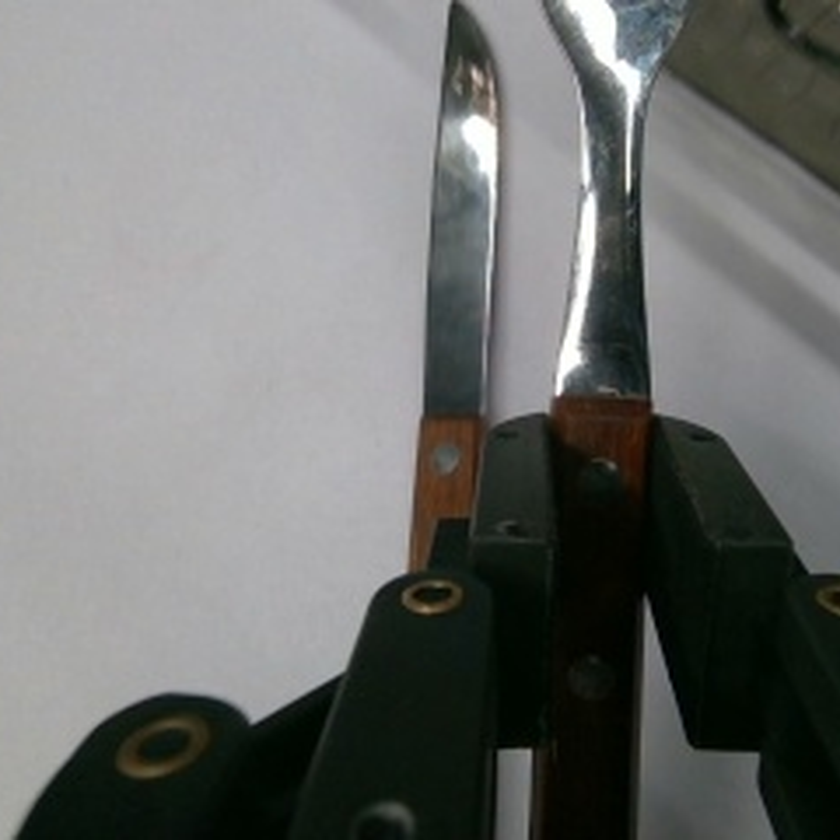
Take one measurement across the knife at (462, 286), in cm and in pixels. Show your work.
Physical size ≈ 1.3 cm
Endpoints: (430, 284), (489, 288)
Size in the image = √((489 − 430)² + (288 − 284)²) = 59 px
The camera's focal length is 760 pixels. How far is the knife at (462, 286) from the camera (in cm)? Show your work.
Distance from the camera = focal length × physical size / size in the image = 760 × 1.3 / 59 = 16.7 cm
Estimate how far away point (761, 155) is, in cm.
16.3
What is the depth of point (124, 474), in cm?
16.6
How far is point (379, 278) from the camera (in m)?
0.169
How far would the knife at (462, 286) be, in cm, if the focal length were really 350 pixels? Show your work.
Distance from the camera = focal length × physical size / size in the image = 350 × 1.3 / 59 = 7.7 cm
